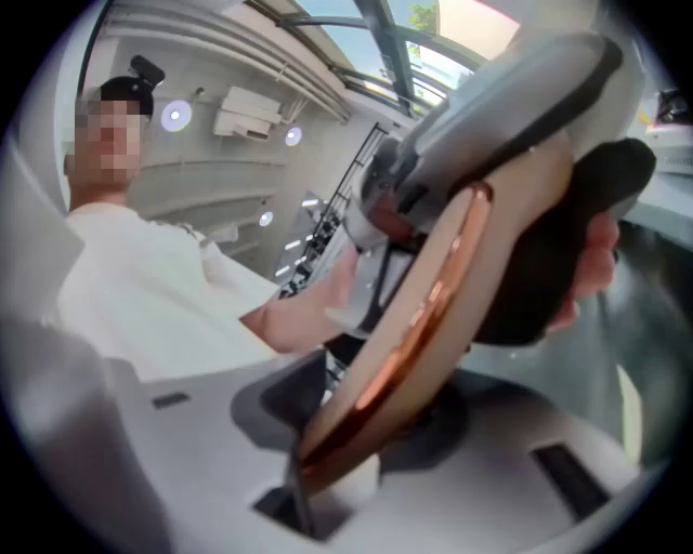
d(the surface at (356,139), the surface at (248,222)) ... 534 cm
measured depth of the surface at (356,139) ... 448 cm
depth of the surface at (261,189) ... 549 cm
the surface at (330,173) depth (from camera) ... 541 cm
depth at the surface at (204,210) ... 395 cm
